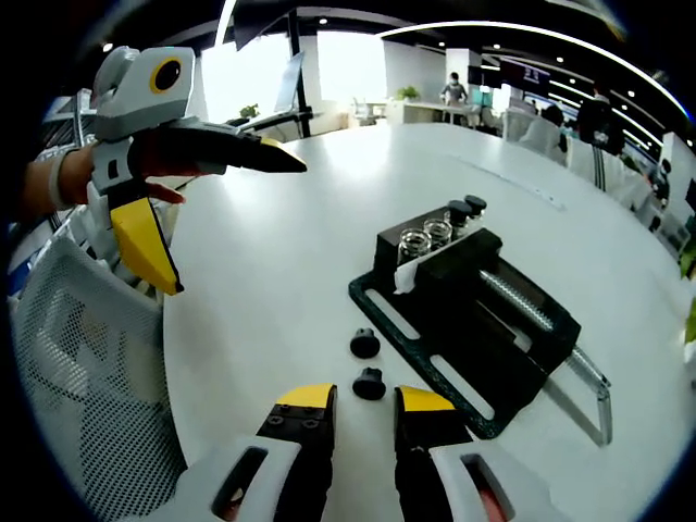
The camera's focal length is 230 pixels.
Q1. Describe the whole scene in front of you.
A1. A large white table in a bright office holds a black vise with small glass vials clamped in it and some black stoppers nearby. Another gripper with yellow-tipped jaws reaches in from the left, next to a mesh chair. People, desks and plants can be seen in the background.

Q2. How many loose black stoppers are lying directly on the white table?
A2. Two.

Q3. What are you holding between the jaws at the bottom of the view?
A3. I'm not holding anything; the jaws are open and empty.

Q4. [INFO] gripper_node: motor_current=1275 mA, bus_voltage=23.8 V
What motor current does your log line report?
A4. The log line reports a motor current of 1275 mA.

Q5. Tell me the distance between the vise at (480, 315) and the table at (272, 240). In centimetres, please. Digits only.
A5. 21.7

